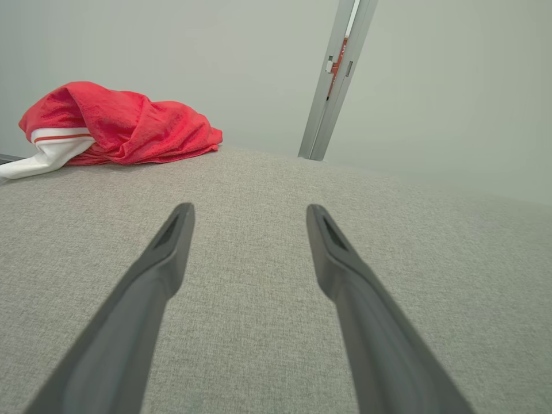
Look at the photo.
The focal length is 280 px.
The spot at pixel (540, 163) lies at roughly 32.6 inches from the camera.
The distance between the lens and the spot at pixel (417, 255) is 12.1 inches.
Going straight from the spot at pixel (19, 263) to the spot at pixel (92, 303) covers 3.0 inches.
The camera's distance to the spot at pixel (75, 104) comes out to 10.7 inches.
Of the spot at pixel (19, 263) and the spot at pixel (44, 335), the lower depth value goes to the spot at pixel (44, 335).
The distance between the lens and the spot at pixel (376, 99) is 28.3 inches.
The spot at pixel (92, 303) appears at a camera distance of 7.3 inches.
